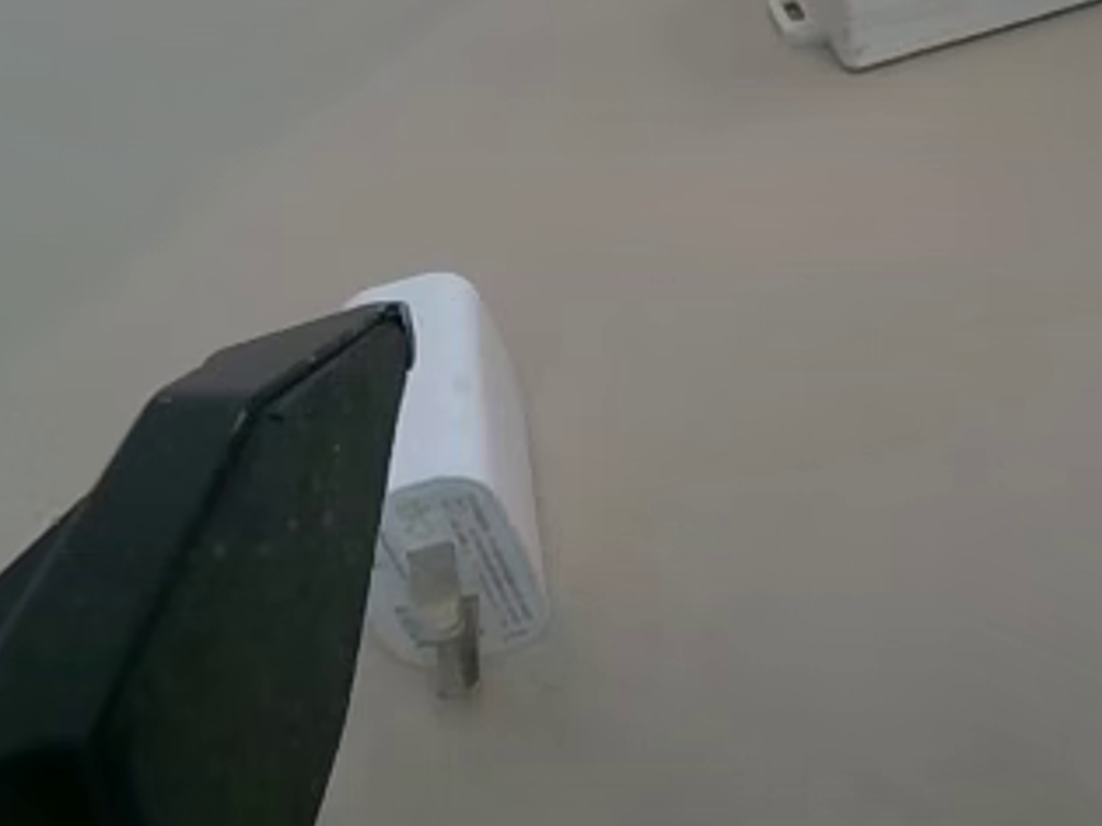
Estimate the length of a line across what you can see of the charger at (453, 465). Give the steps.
Real size ≈ 6.7 cm
Edge pixels: (447, 273), (460, 686)
Size in pixels = √((460 − 447)² + (686 − 273)²) = 413 px
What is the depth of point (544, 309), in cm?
27.7
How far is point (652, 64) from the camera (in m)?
0.339
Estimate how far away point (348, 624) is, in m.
0.088
